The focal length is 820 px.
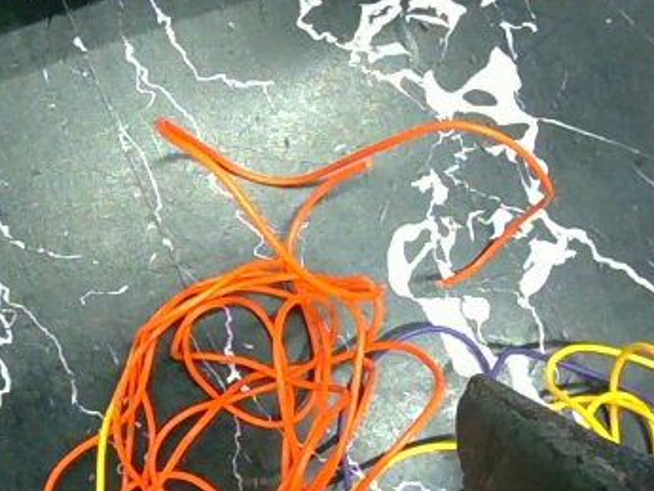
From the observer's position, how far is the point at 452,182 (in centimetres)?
23.8

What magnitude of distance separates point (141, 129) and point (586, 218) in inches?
5.07

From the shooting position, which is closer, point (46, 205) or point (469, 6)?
point (46, 205)

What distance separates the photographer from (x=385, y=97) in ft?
0.774

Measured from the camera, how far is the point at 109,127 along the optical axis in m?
0.221

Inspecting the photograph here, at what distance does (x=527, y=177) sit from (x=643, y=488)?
0.518 feet

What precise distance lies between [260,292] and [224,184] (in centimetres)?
3.1

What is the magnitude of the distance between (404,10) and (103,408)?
0.139 metres

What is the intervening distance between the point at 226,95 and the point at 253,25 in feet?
0.069

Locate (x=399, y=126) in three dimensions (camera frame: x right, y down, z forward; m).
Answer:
(0.019, -0.033, 0.236)

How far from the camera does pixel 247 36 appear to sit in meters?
0.229

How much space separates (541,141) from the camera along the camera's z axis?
24.4 centimetres

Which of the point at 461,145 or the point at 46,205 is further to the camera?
the point at 461,145

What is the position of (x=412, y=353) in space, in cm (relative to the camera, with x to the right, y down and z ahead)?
(2.3, 3.0, 23.4)

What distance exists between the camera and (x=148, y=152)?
223 millimetres

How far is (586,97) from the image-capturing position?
0.810 feet

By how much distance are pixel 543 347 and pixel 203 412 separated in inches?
3.86

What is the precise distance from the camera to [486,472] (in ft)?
0.443

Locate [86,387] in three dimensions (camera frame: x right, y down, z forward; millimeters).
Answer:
(-66, 39, 217)

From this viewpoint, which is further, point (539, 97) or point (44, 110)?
point (539, 97)

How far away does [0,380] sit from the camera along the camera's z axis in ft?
0.697
